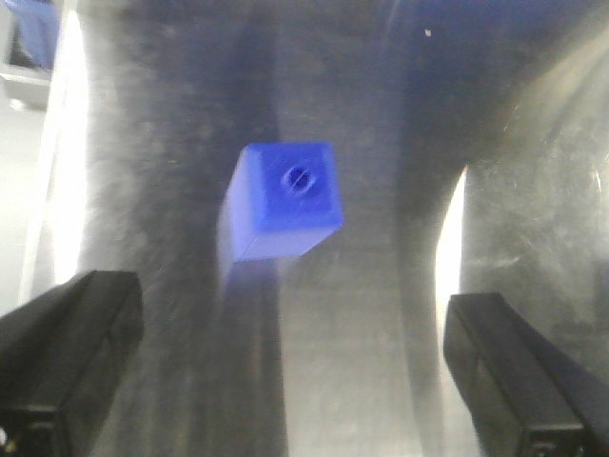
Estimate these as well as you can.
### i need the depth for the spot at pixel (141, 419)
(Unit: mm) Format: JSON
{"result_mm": 241}

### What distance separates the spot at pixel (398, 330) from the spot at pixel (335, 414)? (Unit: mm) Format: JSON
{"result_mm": 62}

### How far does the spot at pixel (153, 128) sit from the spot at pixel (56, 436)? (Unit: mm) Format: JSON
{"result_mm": 236}

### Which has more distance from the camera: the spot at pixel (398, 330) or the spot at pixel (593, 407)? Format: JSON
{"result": "spot at pixel (398, 330)"}

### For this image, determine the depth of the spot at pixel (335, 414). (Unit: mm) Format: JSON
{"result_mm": 265}

